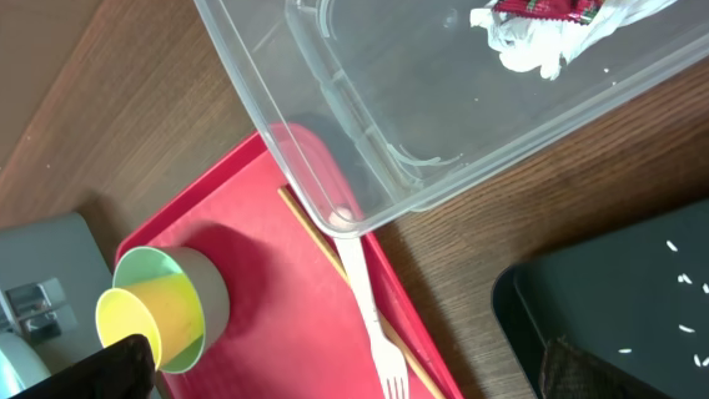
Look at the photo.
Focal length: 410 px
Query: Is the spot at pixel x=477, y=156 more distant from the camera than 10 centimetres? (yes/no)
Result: yes
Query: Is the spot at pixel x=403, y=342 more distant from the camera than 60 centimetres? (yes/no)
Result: no
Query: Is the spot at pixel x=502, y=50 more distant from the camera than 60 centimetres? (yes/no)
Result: no
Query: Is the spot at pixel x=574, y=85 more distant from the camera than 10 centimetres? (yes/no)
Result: yes
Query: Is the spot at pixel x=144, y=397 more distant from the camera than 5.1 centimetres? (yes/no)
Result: yes
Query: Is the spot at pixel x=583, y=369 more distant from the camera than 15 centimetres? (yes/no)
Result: no
